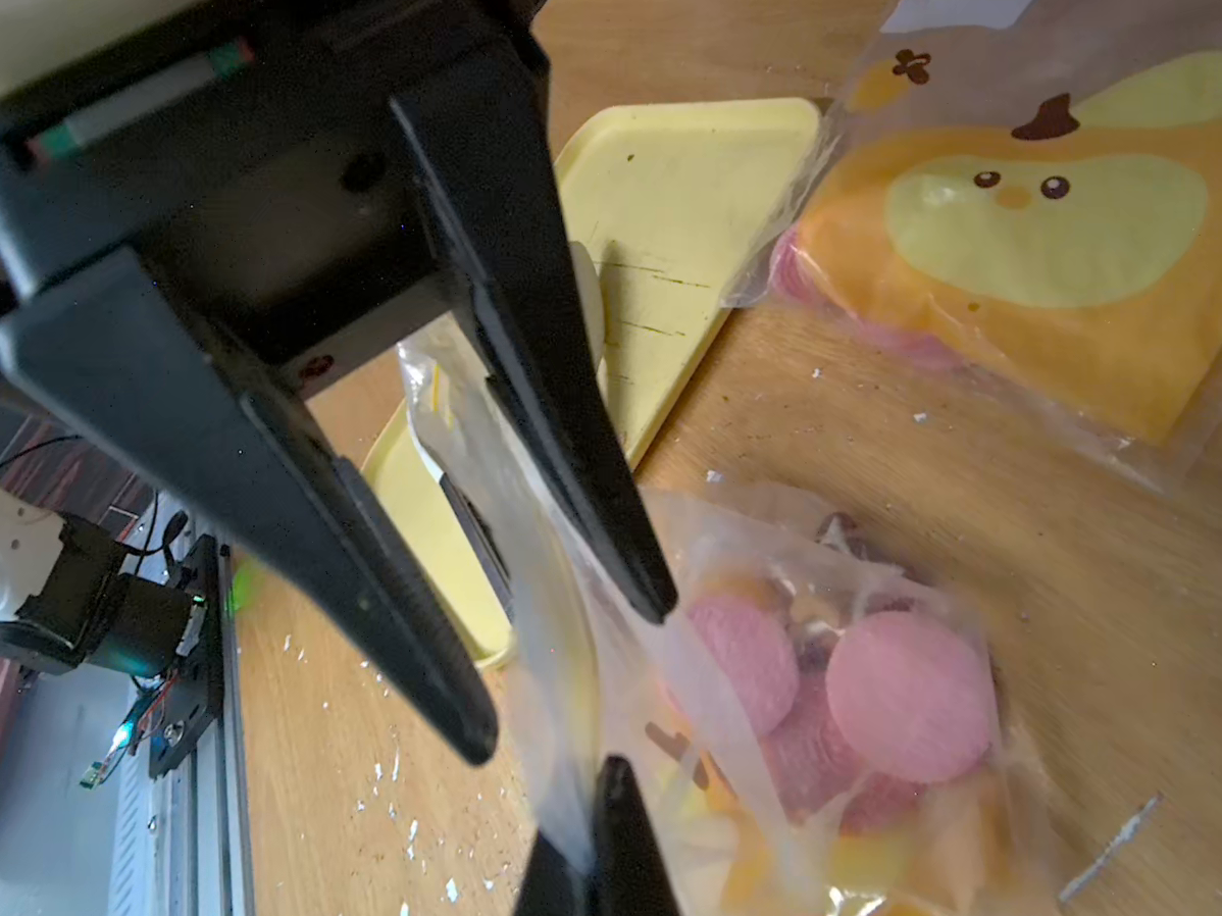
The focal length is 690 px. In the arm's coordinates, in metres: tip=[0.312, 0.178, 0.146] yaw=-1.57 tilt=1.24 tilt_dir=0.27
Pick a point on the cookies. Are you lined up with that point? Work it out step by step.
Cookies: at (909, 699)
Spot straight below the gripper: (889, 893)
Gap right in the picture ≈ 0.020 m
Gap up in the picture ≈ 0.036 m
Picture right, in the arm's axes = (cos(yaw), sin(yaw)) = (cos(-1.57), sin(-1.57)) = (0.001, -1.000)
Picture up, in the arm's axes = (-sin(yaw), cos(yaw)) = (1.000, 0.001)
Move = gap right × picture right + gap up × picture up = 0.020 × (0.001, -1.000) + 0.036 × (1.000, 0.001) = (0.036, -0.020) m
New position = tip + move = (0.312, 0.178) + (0.036, -0.020) = (0.348, 0.158) m
Length of the move = √(0.036² + (-0.020)²) = 0.041 m
Lined up (within 0.02 m)? 0.041 ≥ 0.02, so no
